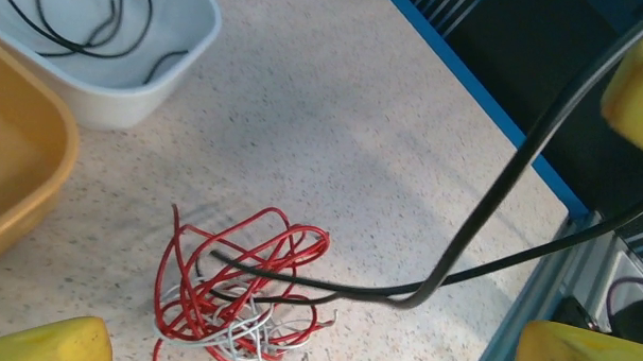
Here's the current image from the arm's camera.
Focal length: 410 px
Q1. Would taping a card over the left half of the image leave the orange plastic tray at column 22, row 133 mostly uncovered?
A1. No.

Q2. In a 1x2 grid whose cells are indexed by decreasing x, which cell contains the orange plastic tray at column 22, row 133, column 1 or column 0?
A2. Column 1.

